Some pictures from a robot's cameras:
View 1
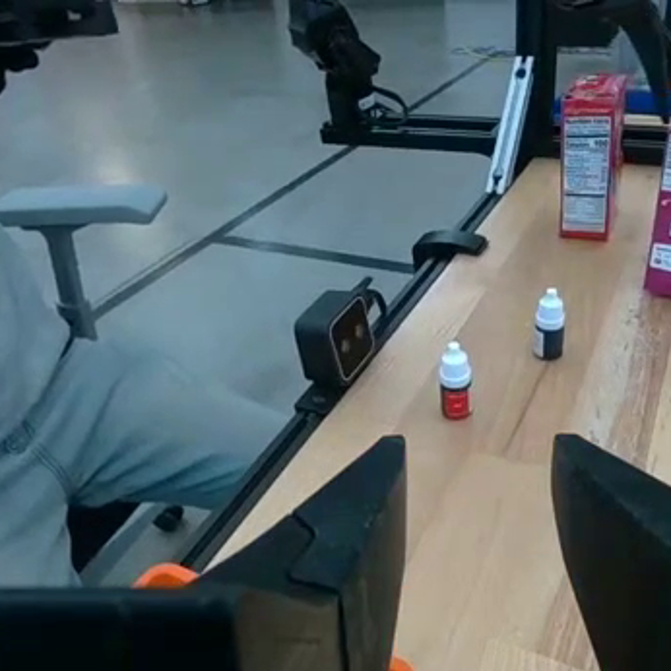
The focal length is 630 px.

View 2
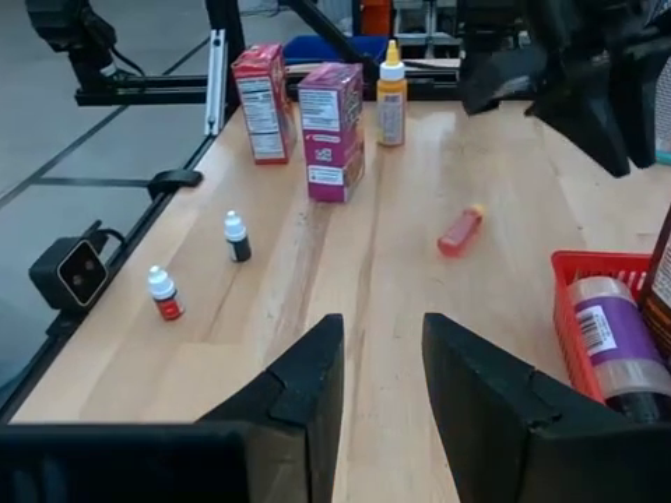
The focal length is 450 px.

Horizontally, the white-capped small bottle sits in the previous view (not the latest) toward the right.
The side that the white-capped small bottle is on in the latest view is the left.
